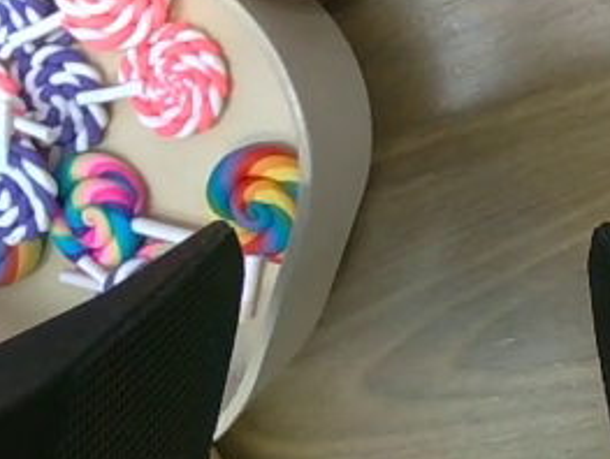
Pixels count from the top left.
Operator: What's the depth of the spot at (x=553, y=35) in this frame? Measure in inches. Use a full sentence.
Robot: The spot at (x=553, y=35) lies at roughly 6.8 in from the camera.
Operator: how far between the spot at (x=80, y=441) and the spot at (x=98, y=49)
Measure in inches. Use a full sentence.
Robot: The estimated distance from the spot at (x=98, y=49) to the spot at (x=80, y=441) is 5.0 in.
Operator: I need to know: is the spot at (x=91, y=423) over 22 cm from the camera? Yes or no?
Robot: No.
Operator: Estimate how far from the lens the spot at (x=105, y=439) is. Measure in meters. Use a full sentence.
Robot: From the viewpoint of this photo, the spot at (x=105, y=439) is 0.096 m away.
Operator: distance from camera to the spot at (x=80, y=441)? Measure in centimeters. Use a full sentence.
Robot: The spot at (x=80, y=441) appears at a camera distance of 8.9 cm.
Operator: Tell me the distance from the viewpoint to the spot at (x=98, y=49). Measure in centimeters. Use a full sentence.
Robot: The spot at (x=98, y=49) sits 19.9 cm from the camera.
